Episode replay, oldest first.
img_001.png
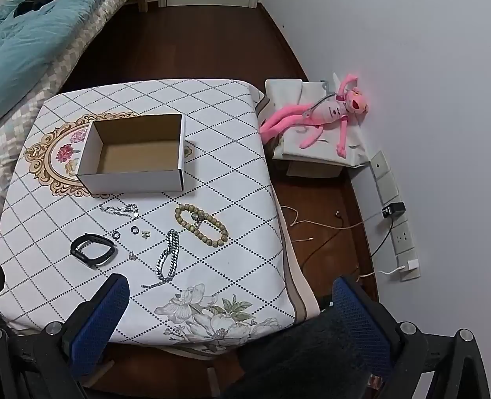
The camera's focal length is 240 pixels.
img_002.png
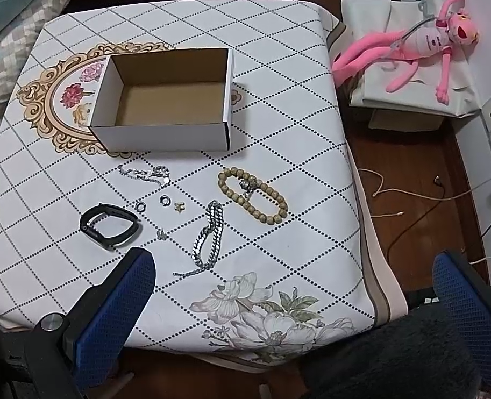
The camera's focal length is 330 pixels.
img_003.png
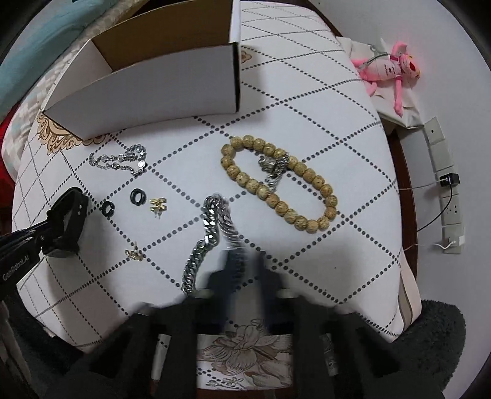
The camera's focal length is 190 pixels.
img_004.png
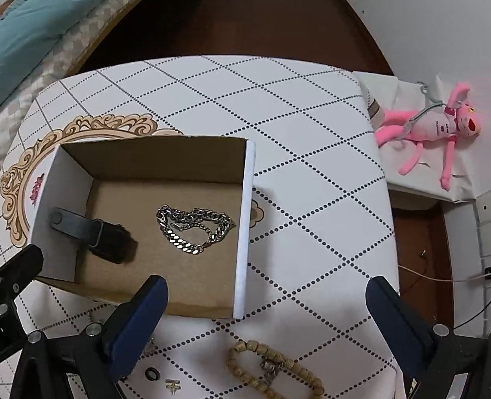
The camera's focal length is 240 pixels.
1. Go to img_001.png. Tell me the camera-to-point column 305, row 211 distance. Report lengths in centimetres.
93.5
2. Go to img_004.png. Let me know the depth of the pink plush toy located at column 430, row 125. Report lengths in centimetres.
50.6
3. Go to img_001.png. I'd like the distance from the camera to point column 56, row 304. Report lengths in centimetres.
28.4
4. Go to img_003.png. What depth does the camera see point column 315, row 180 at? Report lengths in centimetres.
13.3
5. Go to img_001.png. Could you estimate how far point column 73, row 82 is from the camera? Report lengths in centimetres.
106.8
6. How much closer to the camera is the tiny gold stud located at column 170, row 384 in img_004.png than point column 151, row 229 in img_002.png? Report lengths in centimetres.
24.5
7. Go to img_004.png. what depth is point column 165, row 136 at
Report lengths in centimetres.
16.6
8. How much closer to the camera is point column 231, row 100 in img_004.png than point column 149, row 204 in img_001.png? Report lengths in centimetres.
11.9
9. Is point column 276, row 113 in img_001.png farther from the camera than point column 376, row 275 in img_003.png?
yes
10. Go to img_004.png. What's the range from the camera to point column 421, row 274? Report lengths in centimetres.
60.3
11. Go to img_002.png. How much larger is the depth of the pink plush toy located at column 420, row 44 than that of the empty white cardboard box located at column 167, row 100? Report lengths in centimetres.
27.3
